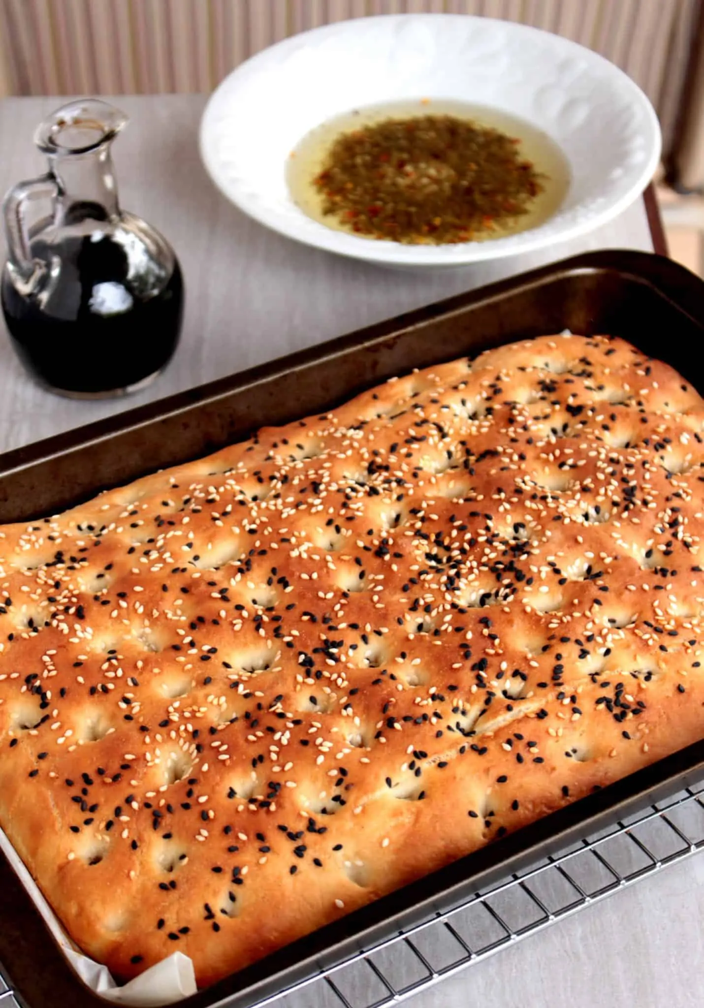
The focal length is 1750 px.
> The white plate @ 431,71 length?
23.0 cm, roughly.
